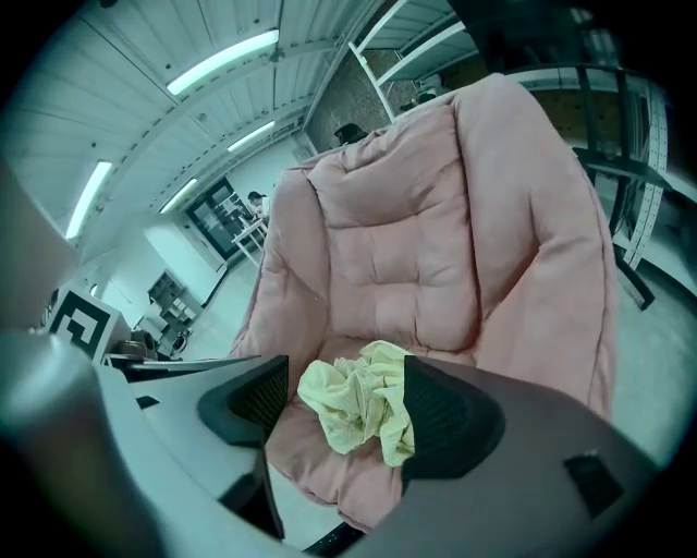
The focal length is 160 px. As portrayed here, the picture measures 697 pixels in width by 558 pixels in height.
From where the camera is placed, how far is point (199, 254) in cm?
383.9

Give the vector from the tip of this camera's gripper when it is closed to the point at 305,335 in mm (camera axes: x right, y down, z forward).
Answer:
(-90, 91, 271)

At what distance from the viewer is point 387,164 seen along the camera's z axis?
10.79 inches

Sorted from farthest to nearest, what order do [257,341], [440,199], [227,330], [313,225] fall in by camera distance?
[227,330]
[313,225]
[257,341]
[440,199]

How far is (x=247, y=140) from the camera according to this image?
2933 mm

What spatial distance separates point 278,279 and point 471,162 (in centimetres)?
46.3

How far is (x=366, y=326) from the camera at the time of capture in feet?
1.274

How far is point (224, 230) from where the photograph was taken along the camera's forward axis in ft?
13.946

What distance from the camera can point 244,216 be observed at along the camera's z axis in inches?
124.71

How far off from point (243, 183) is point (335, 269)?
213.97 inches

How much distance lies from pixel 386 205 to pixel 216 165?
520.9 cm

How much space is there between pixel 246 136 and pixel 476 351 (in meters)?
4.725

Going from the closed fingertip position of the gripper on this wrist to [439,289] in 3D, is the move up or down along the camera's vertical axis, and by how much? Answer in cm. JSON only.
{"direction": "up", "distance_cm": 2.7}

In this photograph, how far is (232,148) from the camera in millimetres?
2725

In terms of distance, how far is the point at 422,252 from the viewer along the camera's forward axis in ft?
0.999

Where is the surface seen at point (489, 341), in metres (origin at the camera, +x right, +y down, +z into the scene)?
(0.214, 0.099, 0.191)

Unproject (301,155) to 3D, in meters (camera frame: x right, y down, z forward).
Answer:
(-1.351, -3.621, 4.251)

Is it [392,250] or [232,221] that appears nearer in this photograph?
[392,250]

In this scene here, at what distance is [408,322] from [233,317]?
8.729 ft

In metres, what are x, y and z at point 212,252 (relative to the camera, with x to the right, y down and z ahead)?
(-4.153, -0.719, 4.319)

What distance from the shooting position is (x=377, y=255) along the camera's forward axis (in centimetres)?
36.8

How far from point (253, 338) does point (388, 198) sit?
1.359ft

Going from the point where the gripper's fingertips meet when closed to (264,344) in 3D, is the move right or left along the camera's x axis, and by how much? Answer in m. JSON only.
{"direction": "left", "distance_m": 0.171}

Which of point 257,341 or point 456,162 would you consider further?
point 257,341

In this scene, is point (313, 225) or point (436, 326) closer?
point (436, 326)

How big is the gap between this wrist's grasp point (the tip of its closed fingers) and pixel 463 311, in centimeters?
26.1

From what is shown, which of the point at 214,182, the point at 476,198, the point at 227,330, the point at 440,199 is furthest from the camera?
the point at 214,182
